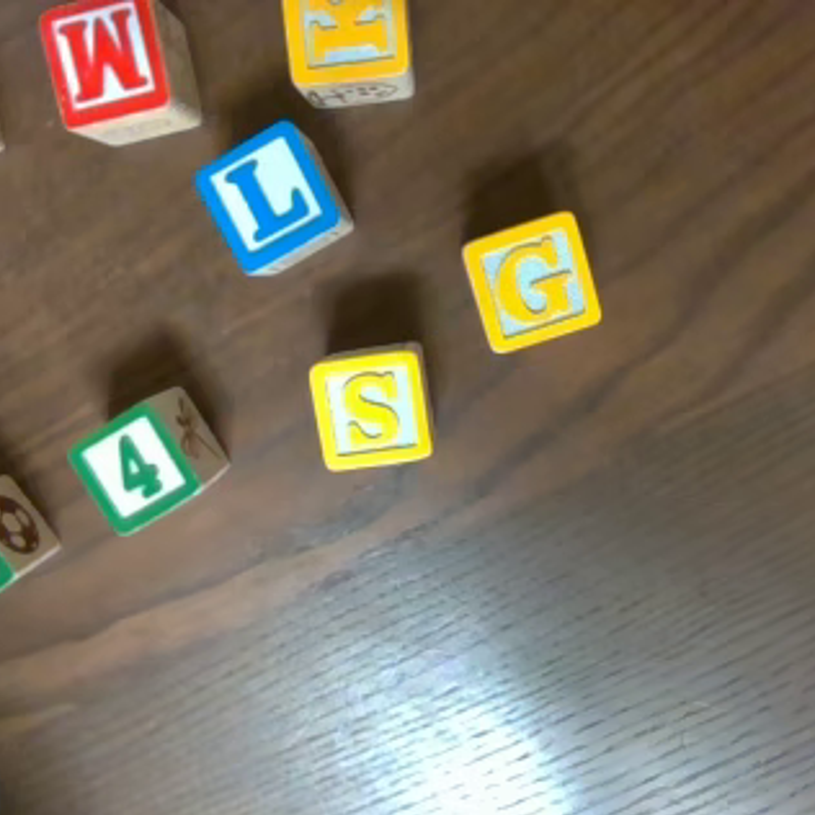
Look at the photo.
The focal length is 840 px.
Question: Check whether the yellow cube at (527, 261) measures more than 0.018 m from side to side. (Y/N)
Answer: Y

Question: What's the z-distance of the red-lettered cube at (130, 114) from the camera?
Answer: 0.218 m

